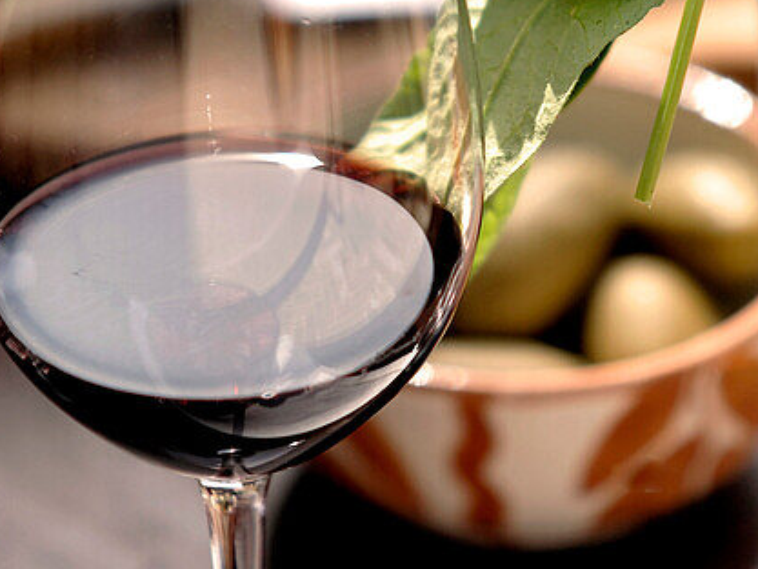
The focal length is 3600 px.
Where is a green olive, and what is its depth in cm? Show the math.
Pixel: (548, 244)
Edges: (489, 329), (606, 159)
Apparent size = √((606 - 489)² + (329 - 159)²) = 206 px
Real size ≈ 4.3 cm
Distance from the camera = focal length × real size / apparent size = 3600 × 4.3 / 206 = 75.1 cm
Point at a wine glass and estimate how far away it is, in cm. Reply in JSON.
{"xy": [209, 89], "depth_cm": 58.6}
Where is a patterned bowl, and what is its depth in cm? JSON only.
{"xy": [589, 409], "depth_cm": 70.9}
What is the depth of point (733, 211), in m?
0.763
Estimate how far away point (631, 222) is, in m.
0.764
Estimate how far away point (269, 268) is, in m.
0.586
